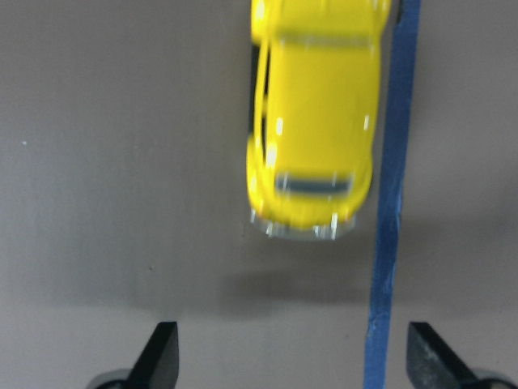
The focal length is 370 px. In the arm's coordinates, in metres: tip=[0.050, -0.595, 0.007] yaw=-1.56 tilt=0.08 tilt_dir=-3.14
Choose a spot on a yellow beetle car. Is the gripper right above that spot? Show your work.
Yellow beetle car: pixel (317, 66)
Going straight down, the gripper lands at: (288, 317)
Gap right in the picture ≈ 0.007 m
Gap up in the picture ≈ 0.105 m
Picture right, in the arm's axes = (cos(yaw), sin(yaw)) = (cos(-1.56), sin(-1.56)) = (0.011, -1.000)
Picture up, in the arm's axes = (-sin(yaw), cos(yaw)) = (1.000, 0.011)
Move = gap right × picture right + gap up × picture up = 0.007 × (0.011, -1.000) + 0.105 × (1.000, 0.011) = (0.105, -0.006) m
New position = tip + move = (0.050, -0.595) + (0.105, -0.006) = (0.155, -0.601) m
Length of the move = √(0.105² + (-0.006)²) = 0.105 m
Lined up (within 0.02 m)? 0.105 ≥ 0.02, so no
